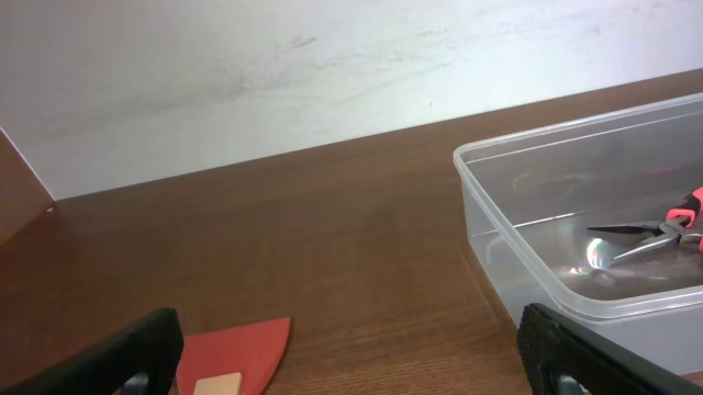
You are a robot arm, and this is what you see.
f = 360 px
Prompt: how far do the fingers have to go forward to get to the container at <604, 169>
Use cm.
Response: Approximately 23.5 centimeters.

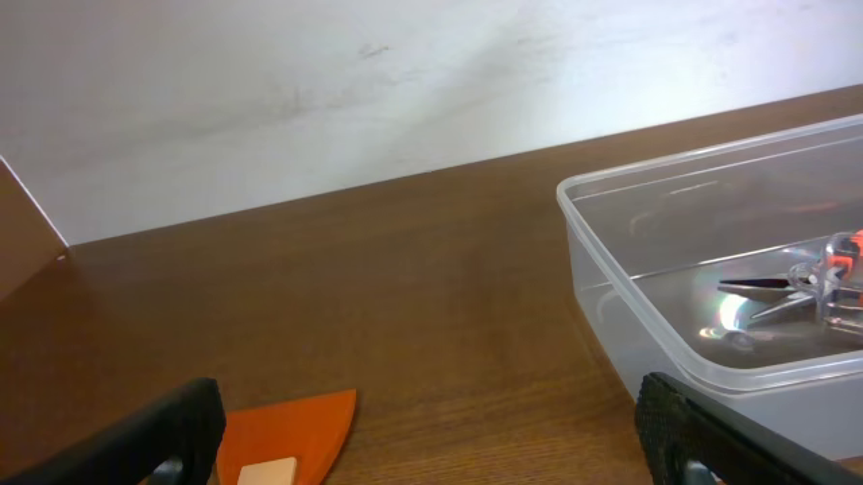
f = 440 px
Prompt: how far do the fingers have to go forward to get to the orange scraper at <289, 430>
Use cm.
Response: Approximately 13.2 centimeters.

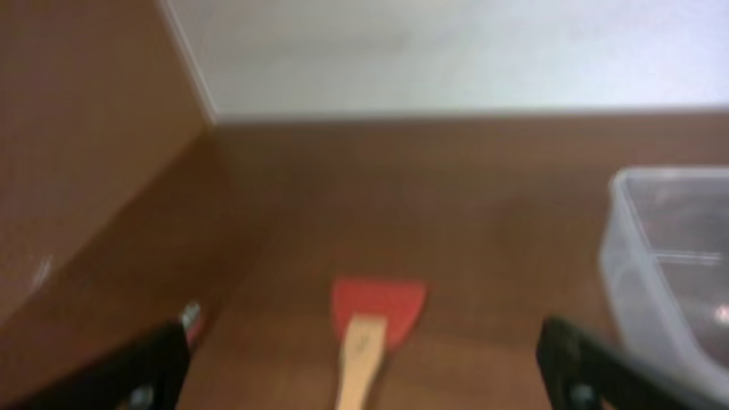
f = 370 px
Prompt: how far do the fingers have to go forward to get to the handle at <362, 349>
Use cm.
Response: Approximately 16.2 centimeters.

